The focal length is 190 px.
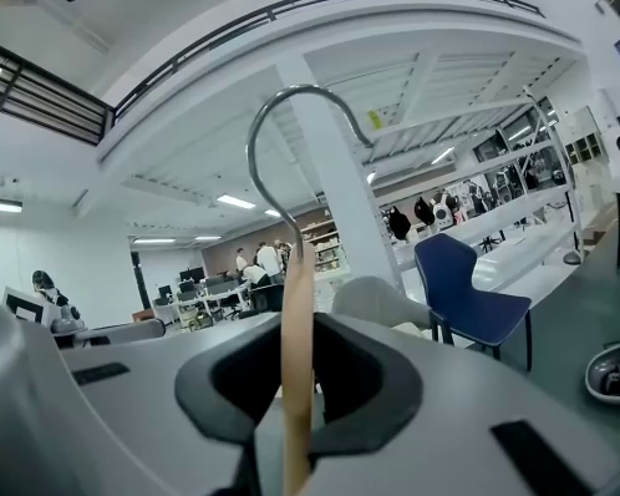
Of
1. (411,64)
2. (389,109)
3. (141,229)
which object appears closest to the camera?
(411,64)

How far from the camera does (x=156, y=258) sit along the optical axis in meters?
4.049

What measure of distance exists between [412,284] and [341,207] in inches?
61.93

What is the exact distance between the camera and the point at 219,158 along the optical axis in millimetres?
2353

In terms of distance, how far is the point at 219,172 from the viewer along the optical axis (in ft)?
8.909

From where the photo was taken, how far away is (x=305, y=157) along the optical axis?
3.049 m

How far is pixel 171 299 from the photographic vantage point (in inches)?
170.57

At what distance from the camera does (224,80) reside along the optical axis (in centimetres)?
103.6

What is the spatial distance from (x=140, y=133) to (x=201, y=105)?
2.178ft

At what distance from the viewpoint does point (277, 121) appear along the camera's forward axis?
1.988 meters

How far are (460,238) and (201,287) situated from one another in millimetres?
5155

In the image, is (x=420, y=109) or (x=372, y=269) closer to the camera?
(x=372, y=269)

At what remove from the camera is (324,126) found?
97.0 cm

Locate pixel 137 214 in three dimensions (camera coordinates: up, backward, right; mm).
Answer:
(550, -2900, -3421)

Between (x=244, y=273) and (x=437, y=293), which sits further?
(x=244, y=273)

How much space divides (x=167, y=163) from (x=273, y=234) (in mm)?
2931

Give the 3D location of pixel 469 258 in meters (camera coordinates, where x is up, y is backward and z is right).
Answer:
(-0.086, -0.905, 0.920)
